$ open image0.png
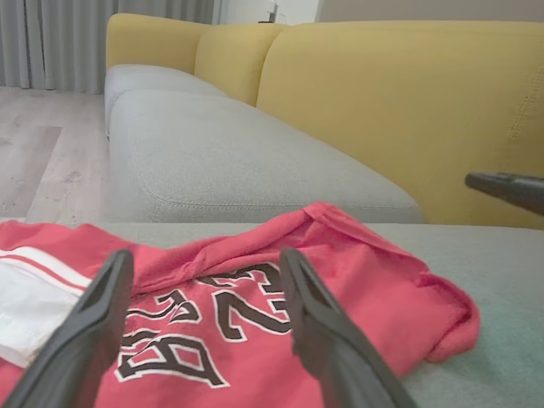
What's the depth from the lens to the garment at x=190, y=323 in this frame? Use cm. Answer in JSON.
{"answer_cm": 20.3}
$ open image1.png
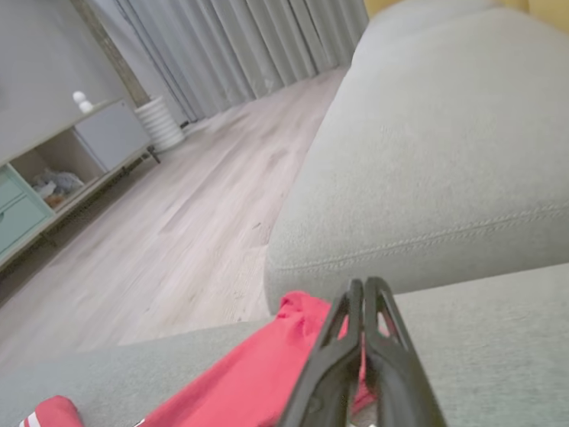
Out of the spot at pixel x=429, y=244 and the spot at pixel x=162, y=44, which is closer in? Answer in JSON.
{"answer": "spot at pixel x=429, y=244"}
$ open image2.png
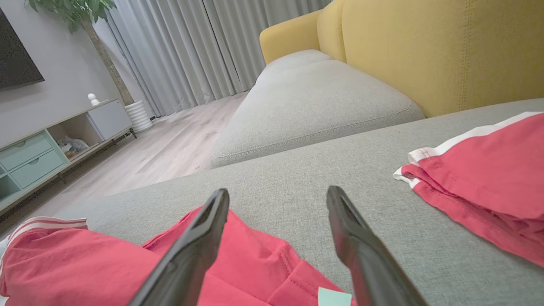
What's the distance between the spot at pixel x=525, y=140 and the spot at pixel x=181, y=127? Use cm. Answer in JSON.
{"answer_cm": 283.6}
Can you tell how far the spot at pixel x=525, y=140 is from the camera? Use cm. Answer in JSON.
{"answer_cm": 20.3}
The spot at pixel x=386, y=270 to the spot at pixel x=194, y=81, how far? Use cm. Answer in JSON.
{"answer_cm": 397.1}
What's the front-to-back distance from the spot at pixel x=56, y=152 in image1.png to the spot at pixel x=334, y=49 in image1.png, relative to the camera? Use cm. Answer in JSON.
{"answer_cm": 71.1}
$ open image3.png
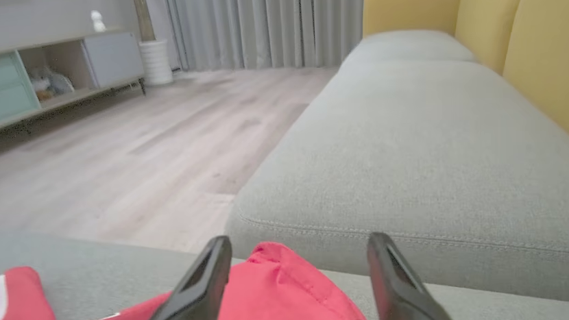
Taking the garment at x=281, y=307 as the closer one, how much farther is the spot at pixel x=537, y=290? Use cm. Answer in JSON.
{"answer_cm": 12.6}
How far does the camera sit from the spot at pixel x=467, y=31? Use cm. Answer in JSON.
{"answer_cm": 182.2}
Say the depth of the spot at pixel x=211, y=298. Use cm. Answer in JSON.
{"answer_cm": 8.2}
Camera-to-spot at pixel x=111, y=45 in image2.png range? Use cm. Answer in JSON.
{"answer_cm": 335.5}
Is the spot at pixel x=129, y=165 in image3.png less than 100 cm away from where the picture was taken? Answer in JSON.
{"answer": false}
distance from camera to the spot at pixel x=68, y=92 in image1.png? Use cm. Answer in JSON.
{"answer_cm": 294.4}
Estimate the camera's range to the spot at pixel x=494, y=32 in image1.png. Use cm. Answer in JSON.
{"answer_cm": 82.0}
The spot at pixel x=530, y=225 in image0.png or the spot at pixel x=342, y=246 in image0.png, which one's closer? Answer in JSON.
{"answer": "spot at pixel x=342, y=246 in image0.png"}
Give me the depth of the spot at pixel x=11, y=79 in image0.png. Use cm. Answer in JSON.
{"answer_cm": 287.0}
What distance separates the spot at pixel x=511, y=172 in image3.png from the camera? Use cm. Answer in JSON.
{"answer_cm": 44.4}
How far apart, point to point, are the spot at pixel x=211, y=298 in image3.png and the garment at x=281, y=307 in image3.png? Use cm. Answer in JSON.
{"answer_cm": 14.4}
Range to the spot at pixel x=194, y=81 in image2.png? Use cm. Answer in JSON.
{"answer_cm": 369.9}
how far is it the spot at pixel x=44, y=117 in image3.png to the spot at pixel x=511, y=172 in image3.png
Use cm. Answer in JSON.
{"answer_cm": 289.5}
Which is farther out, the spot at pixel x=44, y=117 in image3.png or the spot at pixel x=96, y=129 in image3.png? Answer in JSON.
{"answer": "spot at pixel x=44, y=117 in image3.png"}
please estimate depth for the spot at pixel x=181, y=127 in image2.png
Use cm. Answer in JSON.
{"answer_cm": 274.6}
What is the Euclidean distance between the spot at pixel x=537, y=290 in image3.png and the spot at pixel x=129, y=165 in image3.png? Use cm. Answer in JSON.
{"answer_cm": 155.6}
